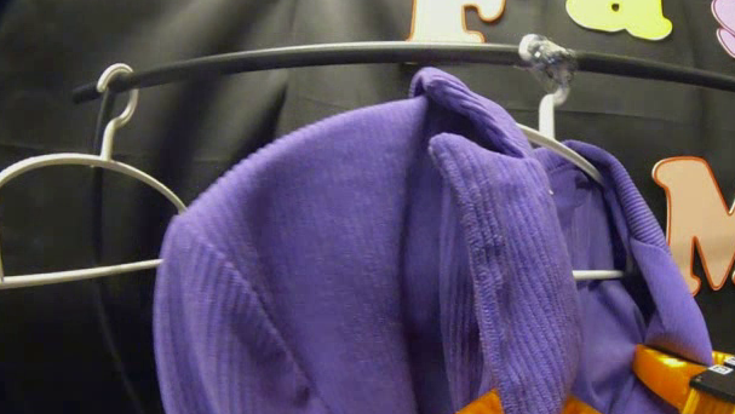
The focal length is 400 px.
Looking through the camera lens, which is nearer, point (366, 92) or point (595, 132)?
point (595, 132)

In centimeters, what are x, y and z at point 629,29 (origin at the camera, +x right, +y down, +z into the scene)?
(44.4, -38.7, 52.2)

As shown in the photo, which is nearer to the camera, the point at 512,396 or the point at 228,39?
the point at 512,396

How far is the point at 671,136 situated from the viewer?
0.482m

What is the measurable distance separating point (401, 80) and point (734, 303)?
0.761 meters

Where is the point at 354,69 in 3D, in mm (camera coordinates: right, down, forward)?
(-40, -275, 668)

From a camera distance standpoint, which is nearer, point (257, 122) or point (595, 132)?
point (595, 132)

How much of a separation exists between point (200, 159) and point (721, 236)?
2.785ft

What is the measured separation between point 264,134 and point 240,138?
0.178ft

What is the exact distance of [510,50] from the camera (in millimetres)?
232

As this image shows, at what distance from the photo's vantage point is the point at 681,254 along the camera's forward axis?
46.3 centimetres

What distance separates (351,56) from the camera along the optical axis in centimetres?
24.6

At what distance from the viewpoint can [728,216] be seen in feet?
1.427

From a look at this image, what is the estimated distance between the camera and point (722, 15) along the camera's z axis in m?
0.460

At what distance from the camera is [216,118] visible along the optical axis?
0.563 metres

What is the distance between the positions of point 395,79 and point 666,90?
48.3 cm

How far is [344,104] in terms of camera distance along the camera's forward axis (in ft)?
2.180
